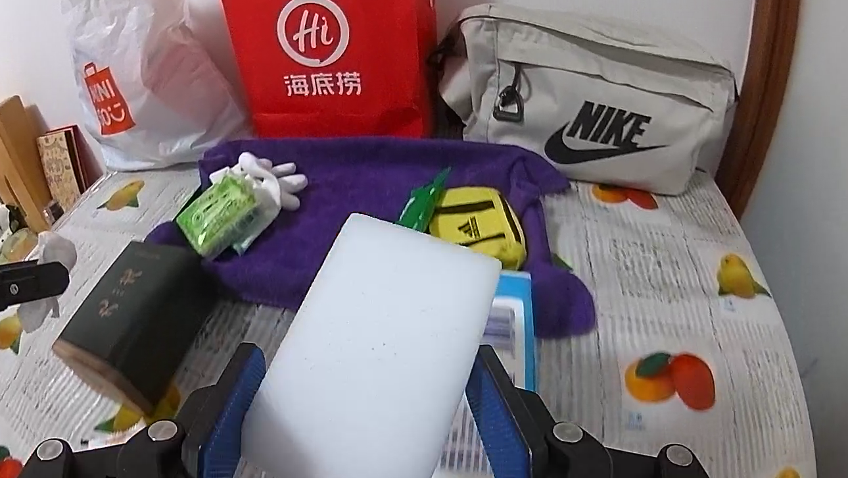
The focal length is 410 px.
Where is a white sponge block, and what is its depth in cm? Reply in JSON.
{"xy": [355, 404], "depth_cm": 9.3}
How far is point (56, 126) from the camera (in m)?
0.739
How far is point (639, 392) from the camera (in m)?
0.225
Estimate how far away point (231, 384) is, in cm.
8.9
